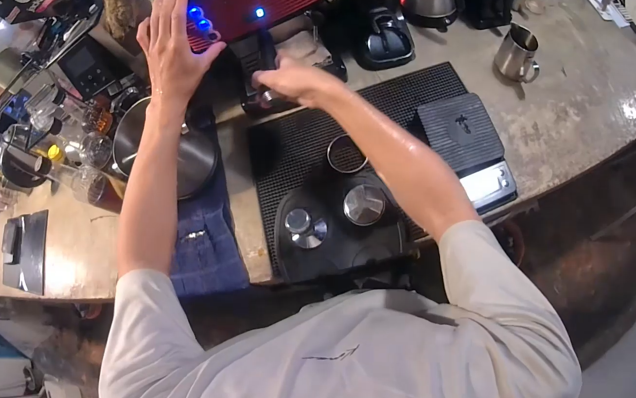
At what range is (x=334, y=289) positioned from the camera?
129.5cm

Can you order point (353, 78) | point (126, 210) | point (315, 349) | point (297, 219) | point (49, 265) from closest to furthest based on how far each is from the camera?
point (315, 349) < point (126, 210) < point (297, 219) < point (353, 78) < point (49, 265)

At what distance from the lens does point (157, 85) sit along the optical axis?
0.337m

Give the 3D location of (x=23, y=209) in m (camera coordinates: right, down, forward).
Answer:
(-1.120, 0.083, 0.732)

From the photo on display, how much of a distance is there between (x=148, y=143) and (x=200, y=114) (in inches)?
11.68

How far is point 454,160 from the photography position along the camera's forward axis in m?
0.445

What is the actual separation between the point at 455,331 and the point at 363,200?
10.20 inches

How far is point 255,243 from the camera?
51.5 cm

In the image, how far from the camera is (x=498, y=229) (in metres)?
1.165

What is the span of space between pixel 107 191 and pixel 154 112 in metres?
0.236

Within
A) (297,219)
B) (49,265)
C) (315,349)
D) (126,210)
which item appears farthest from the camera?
(49,265)

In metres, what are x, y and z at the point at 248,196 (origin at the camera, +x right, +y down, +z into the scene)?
(-0.128, -0.003, 0.545)

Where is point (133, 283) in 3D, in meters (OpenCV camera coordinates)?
(-0.197, 0.099, 0.275)

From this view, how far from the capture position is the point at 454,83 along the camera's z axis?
1.668ft

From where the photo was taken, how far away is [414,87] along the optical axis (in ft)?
1.711

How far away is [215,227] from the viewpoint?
53.2cm

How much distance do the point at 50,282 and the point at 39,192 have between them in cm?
36.4

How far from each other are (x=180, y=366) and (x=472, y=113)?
0.538 m

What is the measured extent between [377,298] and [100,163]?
0.569m

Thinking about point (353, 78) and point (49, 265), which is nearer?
point (353, 78)

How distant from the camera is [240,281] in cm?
49.6

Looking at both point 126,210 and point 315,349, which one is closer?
point 315,349
